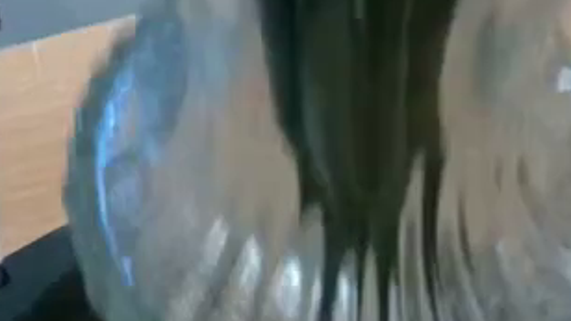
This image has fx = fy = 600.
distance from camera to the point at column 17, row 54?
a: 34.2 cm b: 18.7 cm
b
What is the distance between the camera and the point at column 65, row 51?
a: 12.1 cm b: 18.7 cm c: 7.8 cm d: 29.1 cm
b
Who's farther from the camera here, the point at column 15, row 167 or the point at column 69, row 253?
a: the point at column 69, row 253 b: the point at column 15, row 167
b
